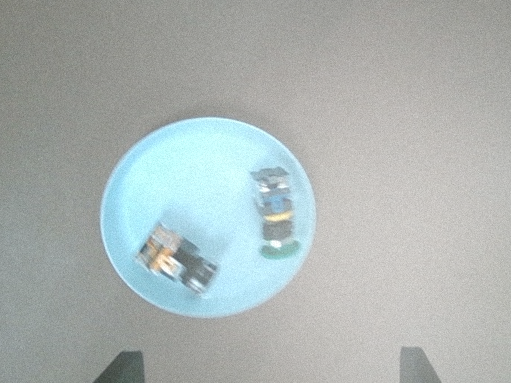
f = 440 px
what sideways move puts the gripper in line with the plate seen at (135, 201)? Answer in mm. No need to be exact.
135 left
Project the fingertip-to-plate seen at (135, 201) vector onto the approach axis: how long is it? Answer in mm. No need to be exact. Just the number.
216
